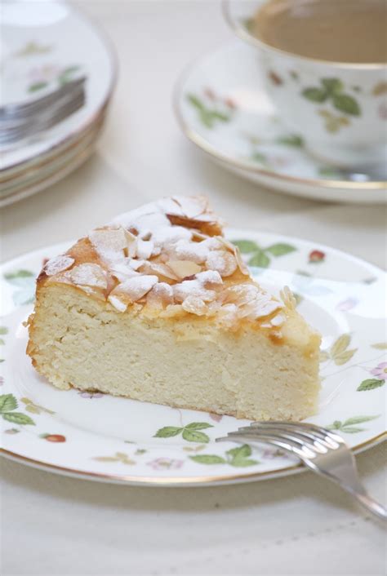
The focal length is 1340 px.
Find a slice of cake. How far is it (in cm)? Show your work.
Position in the image: (171, 319)
Edge pixels: (39, 275), (316, 368)
Apparent size = sqrt((316 - 39)^2 + (368 - 275)^2) = 292 px
Actual size ≈ 10.0 cm
Depth = focal length * actual size / apparent size = 1340 * 10.0 / 292 = 45.9 cm
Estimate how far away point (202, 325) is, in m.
0.45
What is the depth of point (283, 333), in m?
0.44
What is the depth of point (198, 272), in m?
0.46
